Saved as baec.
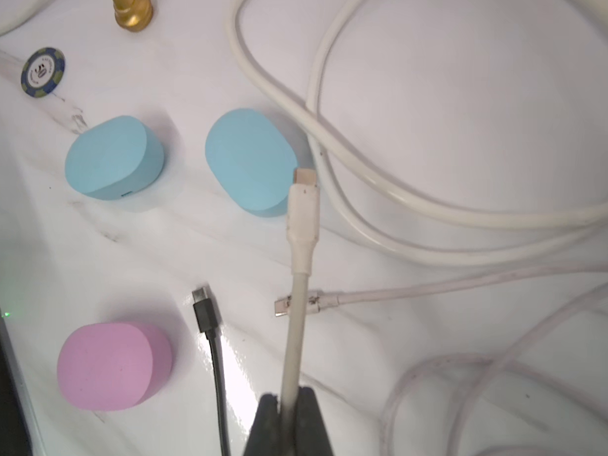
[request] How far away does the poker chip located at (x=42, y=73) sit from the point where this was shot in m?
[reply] It's about 0.259 meters away.
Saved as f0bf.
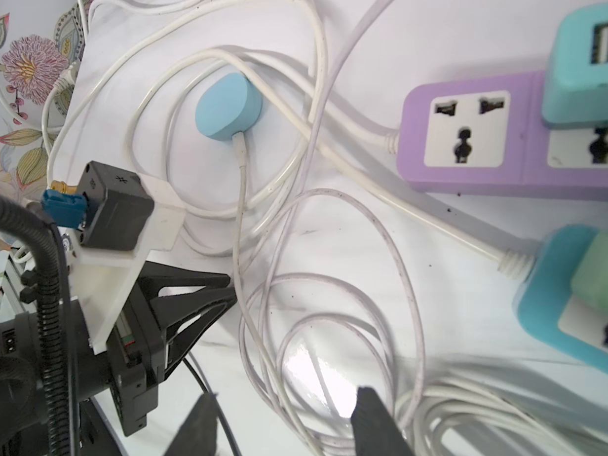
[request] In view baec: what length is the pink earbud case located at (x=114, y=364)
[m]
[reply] It measures roughly 0.061 meters.
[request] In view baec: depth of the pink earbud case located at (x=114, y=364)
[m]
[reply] It's about 0.168 meters away.
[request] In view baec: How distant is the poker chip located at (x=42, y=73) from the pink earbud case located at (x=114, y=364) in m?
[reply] Approximately 0.224 meters.
